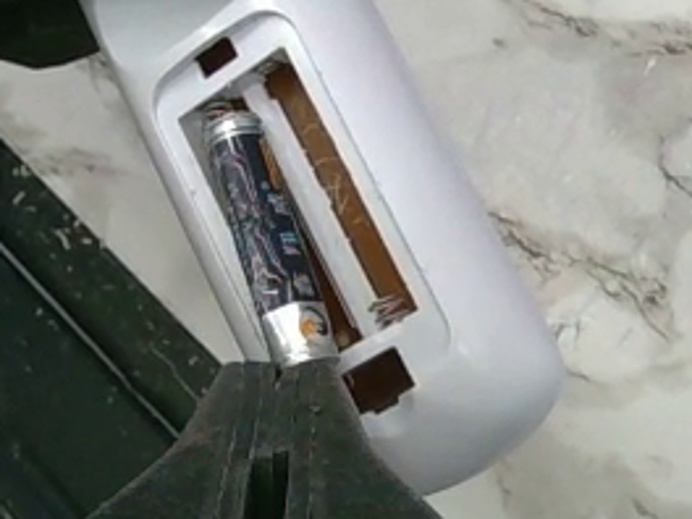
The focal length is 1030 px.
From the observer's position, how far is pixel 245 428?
0.370 ft

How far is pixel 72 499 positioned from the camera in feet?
1.210

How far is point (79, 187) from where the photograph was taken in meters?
0.397

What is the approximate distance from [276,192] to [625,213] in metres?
0.205

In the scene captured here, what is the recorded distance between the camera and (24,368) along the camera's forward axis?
1.271 ft

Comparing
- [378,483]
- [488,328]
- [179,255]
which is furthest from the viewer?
[179,255]

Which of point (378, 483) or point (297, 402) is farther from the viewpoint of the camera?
point (297, 402)

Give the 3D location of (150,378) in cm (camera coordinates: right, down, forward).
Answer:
(-7.1, 4.4, 37.5)

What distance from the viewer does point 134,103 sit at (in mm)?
166

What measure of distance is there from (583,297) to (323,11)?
201 millimetres

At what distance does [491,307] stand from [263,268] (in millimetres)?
34

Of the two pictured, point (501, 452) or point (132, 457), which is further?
point (132, 457)

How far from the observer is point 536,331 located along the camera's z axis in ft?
0.501

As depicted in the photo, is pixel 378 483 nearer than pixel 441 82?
Yes

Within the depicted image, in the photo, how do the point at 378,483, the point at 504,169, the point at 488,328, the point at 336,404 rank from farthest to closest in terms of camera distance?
the point at 504,169, the point at 488,328, the point at 336,404, the point at 378,483

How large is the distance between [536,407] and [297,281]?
40 mm

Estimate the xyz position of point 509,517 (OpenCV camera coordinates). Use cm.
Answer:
(5.1, 8.1, 32.5)

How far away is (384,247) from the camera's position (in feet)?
0.503

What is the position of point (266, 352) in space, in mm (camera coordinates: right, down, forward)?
(-12, 14, 154)

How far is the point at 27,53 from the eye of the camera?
208mm

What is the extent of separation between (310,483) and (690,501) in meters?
0.245

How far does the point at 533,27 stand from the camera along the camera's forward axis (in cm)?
36.0
